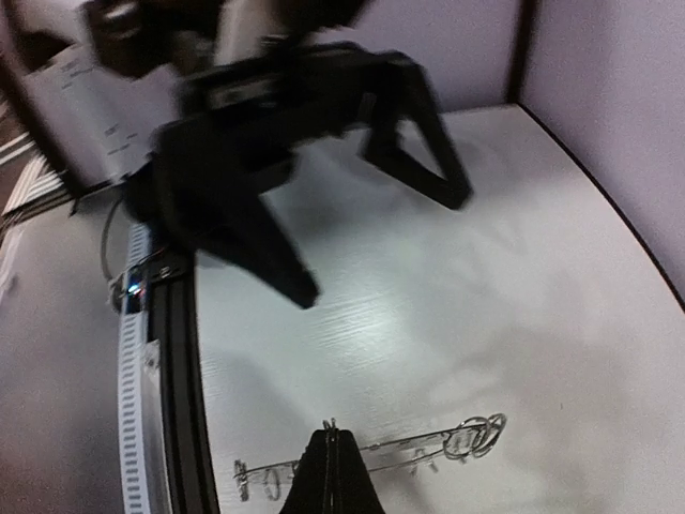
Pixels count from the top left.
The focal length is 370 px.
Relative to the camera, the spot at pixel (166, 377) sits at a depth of 0.426 m.
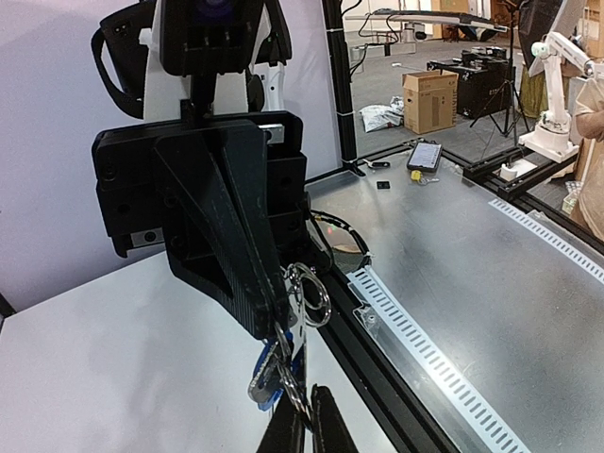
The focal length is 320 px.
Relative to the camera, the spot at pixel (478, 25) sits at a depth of 0.522 m.
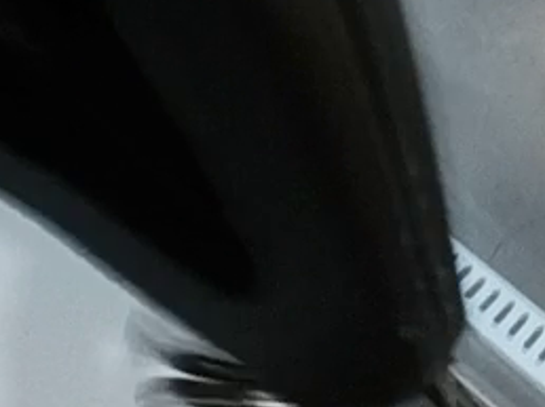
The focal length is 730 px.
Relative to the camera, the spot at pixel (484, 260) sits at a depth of 0.416 m.
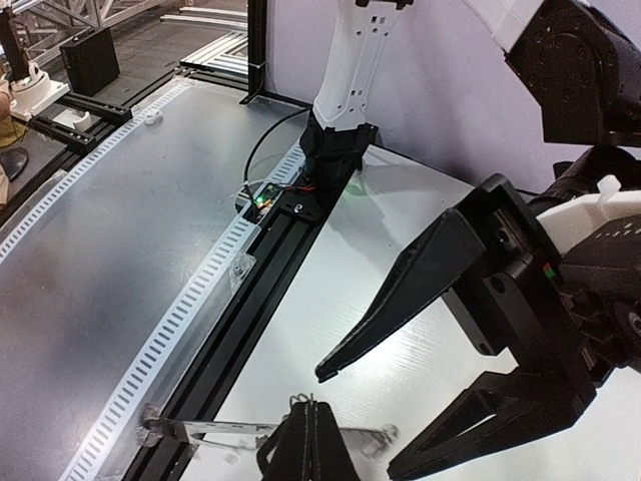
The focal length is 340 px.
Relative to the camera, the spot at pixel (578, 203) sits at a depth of 0.091 m.
